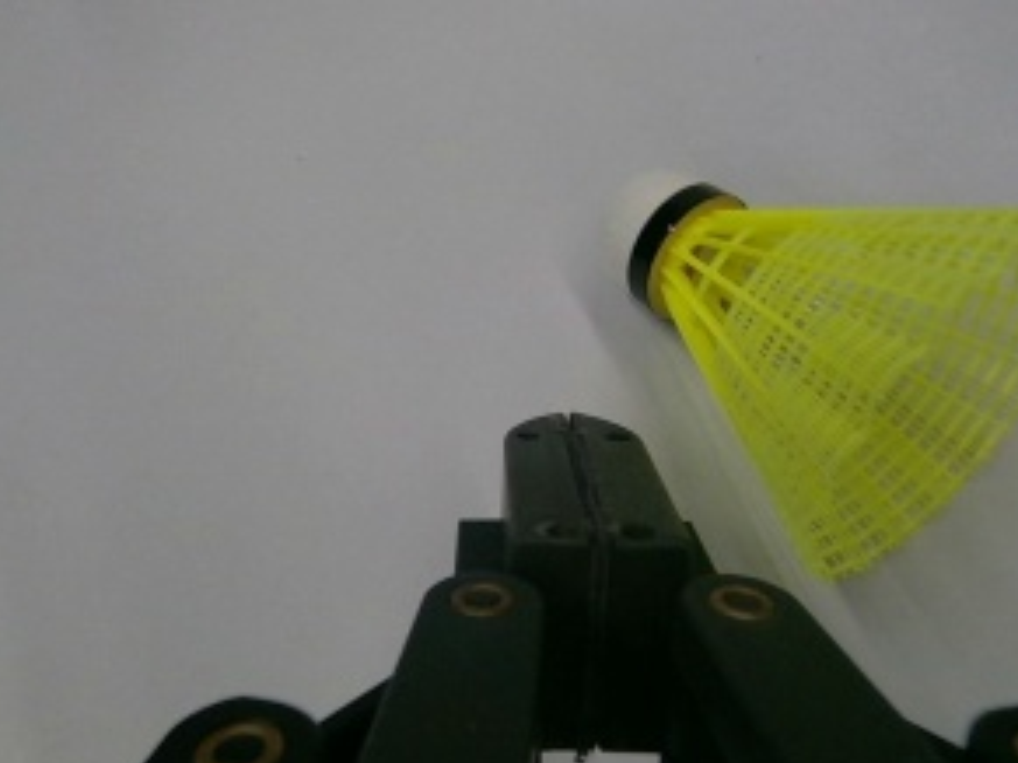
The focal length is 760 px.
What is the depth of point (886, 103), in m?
0.170
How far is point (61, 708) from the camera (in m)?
0.149
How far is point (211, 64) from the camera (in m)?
0.212
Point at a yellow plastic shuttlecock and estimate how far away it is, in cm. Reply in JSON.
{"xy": [879, 323], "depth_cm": 9.8}
